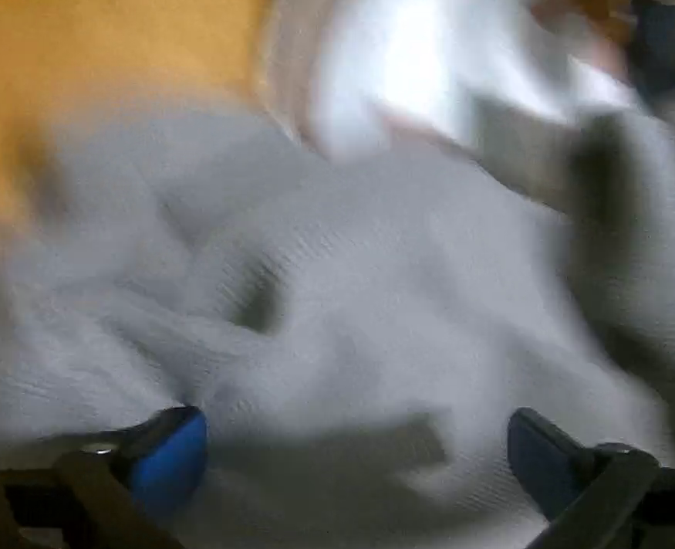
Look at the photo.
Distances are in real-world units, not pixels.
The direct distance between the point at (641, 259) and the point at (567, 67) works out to 0.19 meters.
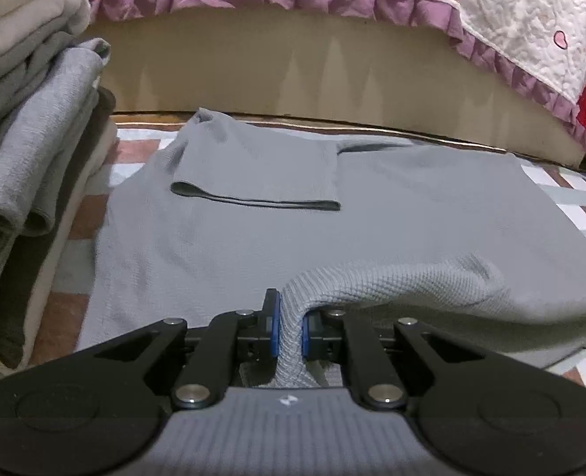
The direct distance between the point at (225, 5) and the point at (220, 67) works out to 0.10 meters.
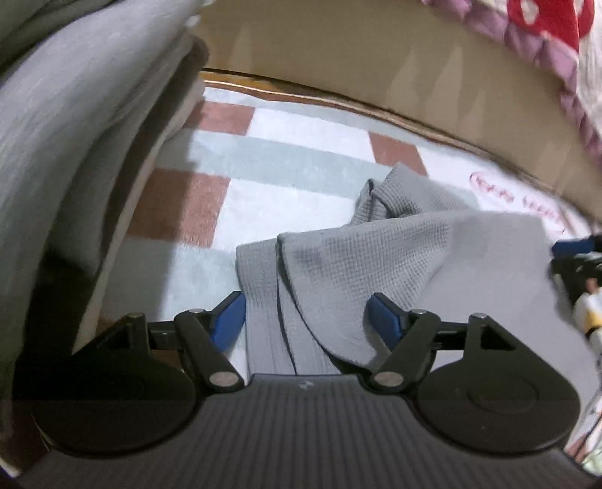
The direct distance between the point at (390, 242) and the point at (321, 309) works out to 0.05 meters.
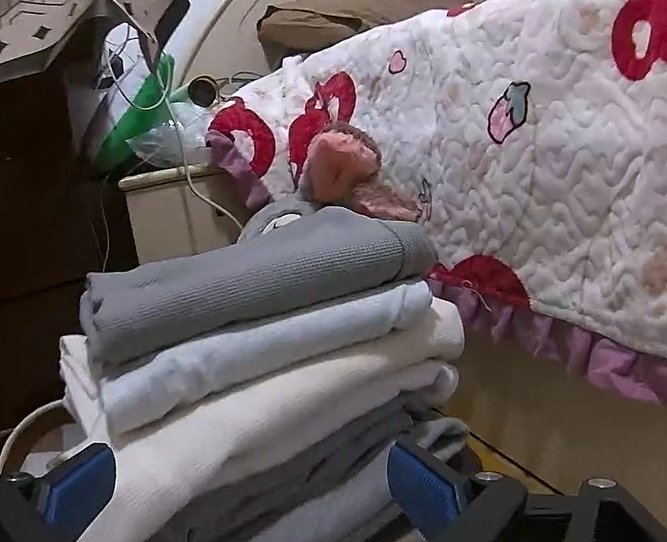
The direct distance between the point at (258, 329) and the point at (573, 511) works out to 0.29 meters.
